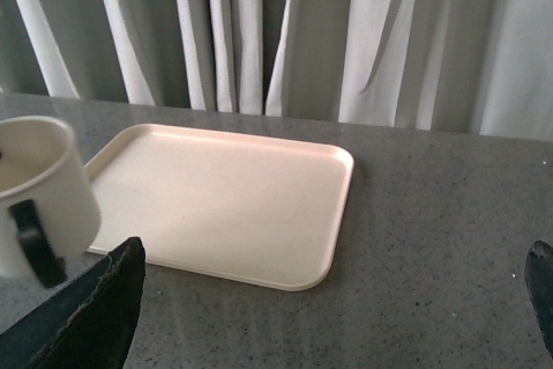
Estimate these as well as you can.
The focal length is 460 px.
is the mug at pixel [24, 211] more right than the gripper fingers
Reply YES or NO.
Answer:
NO
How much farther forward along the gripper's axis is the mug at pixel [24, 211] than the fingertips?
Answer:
I'd say 14.7 cm.
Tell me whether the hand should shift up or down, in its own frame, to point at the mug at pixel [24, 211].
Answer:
Shift down.
